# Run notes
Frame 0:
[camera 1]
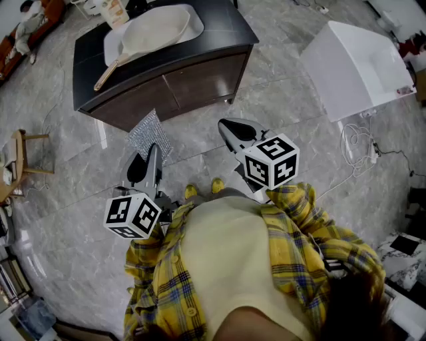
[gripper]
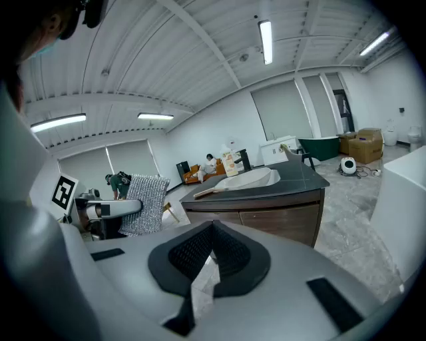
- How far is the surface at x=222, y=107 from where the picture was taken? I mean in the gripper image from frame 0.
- 3.11m
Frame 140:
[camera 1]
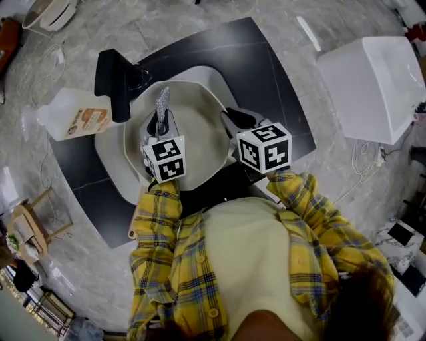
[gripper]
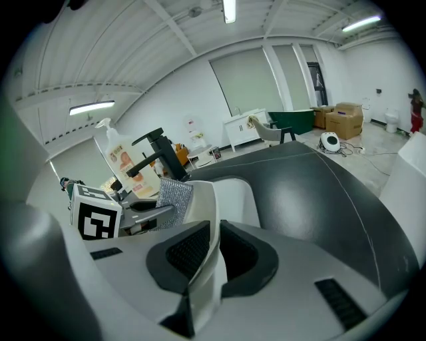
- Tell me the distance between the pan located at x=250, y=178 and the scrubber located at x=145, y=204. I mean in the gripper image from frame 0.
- 0.69m
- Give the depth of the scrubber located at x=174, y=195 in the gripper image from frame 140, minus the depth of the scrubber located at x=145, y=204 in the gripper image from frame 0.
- 0.05m
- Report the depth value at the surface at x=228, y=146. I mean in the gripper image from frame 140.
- 2.80m
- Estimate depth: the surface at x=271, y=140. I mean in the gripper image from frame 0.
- 2.79m
